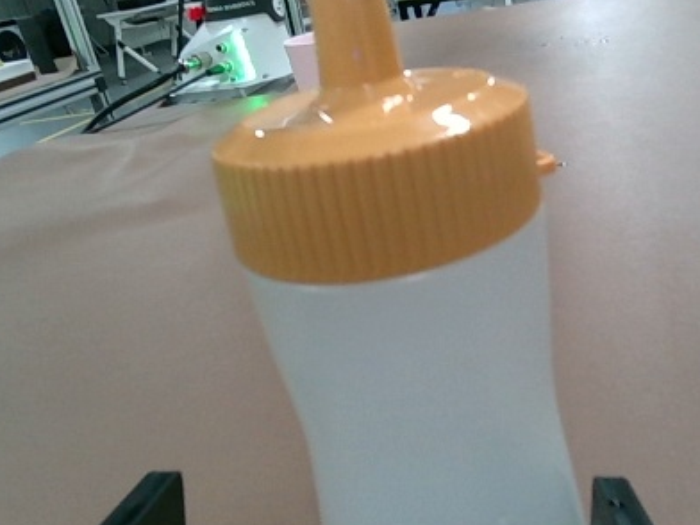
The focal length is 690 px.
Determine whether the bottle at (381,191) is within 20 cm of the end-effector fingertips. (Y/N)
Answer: Y
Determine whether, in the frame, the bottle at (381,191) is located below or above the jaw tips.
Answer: above
